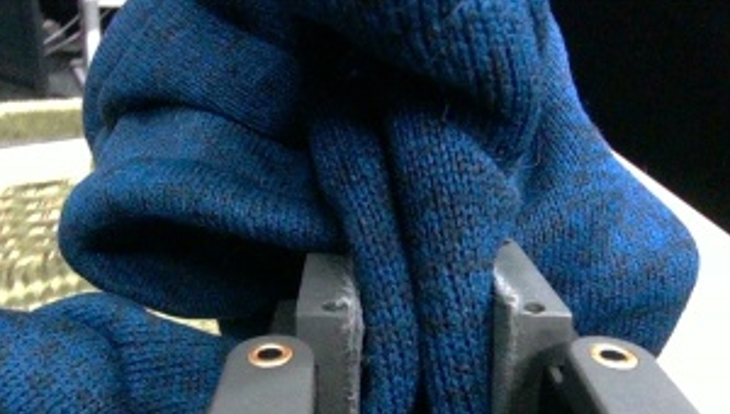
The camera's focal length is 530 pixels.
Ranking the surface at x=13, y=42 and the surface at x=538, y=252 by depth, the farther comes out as the surface at x=13, y=42.
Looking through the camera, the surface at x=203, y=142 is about 10 cm away.
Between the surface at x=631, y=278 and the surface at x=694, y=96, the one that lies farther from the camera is the surface at x=694, y=96.
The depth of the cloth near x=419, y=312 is 8 cm.
